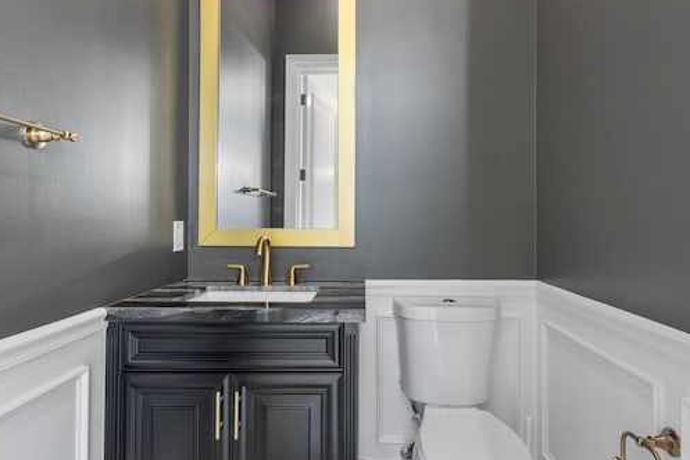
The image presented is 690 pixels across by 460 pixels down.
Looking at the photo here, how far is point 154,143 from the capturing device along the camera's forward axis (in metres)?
1.56

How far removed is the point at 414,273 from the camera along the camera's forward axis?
6.02 feet

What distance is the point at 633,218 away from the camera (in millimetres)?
1146

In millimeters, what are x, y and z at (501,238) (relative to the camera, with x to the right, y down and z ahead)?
(639, 33, 1820)

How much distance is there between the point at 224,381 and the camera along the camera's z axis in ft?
4.12

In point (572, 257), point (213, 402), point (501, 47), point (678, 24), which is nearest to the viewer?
point (678, 24)

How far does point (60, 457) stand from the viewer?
1.10 metres

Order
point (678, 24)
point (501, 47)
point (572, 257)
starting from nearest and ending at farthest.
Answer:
point (678, 24) < point (572, 257) < point (501, 47)

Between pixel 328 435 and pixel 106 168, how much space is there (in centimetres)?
95

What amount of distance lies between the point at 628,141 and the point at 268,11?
55.2 inches

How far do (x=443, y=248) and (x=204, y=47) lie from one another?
1.27 metres

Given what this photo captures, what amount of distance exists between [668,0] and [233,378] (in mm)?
1423

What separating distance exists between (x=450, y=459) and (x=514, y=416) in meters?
0.67

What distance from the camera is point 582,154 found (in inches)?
56.0

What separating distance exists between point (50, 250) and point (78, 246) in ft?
0.32

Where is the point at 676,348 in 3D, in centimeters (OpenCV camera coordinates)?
(73, 26, 97)

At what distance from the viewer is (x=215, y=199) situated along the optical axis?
187cm

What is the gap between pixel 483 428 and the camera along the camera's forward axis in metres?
1.44

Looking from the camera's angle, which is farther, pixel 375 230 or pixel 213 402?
pixel 375 230

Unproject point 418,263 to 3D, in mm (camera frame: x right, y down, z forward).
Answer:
(301, 134, 1835)

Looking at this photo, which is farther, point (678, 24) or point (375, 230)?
point (375, 230)

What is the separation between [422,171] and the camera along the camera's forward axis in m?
1.82

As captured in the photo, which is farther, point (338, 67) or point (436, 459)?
point (338, 67)
